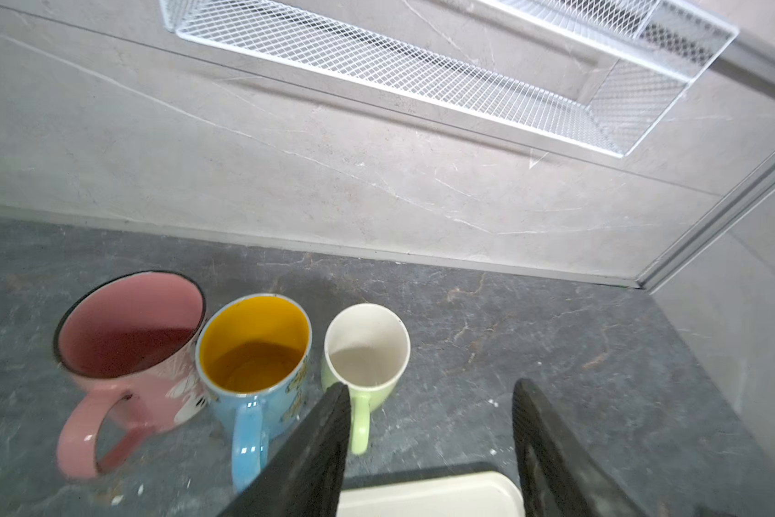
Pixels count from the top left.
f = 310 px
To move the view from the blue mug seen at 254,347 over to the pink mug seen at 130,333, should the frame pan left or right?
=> left
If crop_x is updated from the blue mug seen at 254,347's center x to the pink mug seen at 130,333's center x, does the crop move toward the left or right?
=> left
